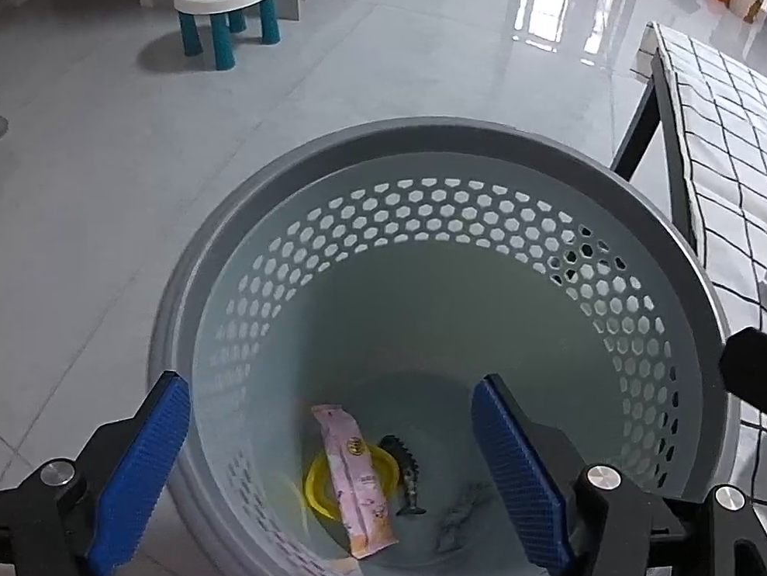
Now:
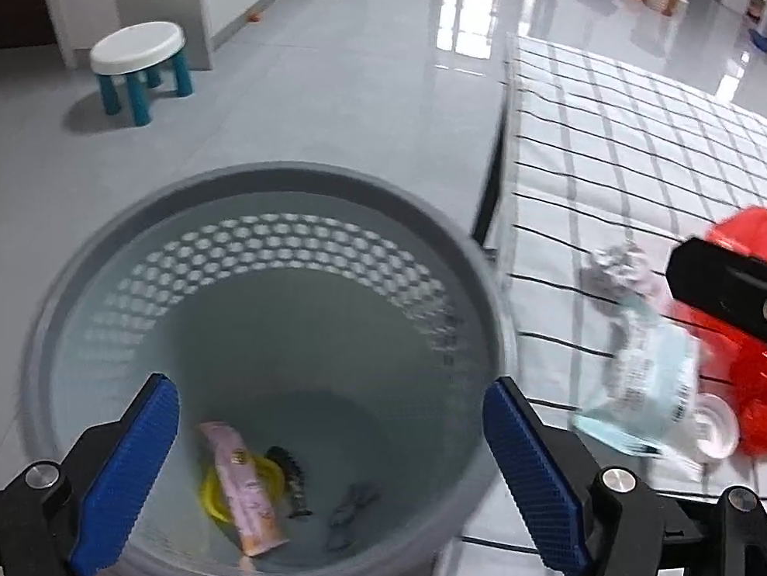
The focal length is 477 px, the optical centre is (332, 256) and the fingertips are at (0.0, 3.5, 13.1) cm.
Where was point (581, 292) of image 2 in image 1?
[762, 307]
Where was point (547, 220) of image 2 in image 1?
[726, 225]
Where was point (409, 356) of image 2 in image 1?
[567, 349]
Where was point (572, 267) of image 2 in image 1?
[754, 279]
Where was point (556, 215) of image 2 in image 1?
[732, 221]
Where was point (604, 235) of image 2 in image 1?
out of view
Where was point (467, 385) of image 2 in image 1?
[656, 392]
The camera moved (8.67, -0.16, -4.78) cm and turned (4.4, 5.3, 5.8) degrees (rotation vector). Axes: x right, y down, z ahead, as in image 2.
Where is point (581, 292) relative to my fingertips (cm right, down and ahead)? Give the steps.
In image 1: (762, 307)
Lens distortion: too large to triangulate
Depth by eye ≈ 26.7 cm
Right of the camera ≈ 15.5 cm
Down from the camera ≈ 2.2 cm
From the fingertips = (right, down, depth) − fingertips = (15.5, 2.2, 26.7) − (0.0, 3.5, 13.1) = (15.5, -1.3, 13.6) cm
Between the fingers? no
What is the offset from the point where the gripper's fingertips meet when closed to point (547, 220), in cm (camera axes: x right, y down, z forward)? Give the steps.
In image 1: (726, 225)
Lens distortion: too large to triangulate
Depth by eye ≈ 30.8 cm
Right of the camera ≈ 15.0 cm
Down from the camera ≈ -2.5 cm
From the fingertips = (right, down, depth) − fingertips = (15.0, -2.5, 30.8) − (0.0, 3.5, 13.1) = (15.0, -6.0, 17.7) cm
Between the fingers? no
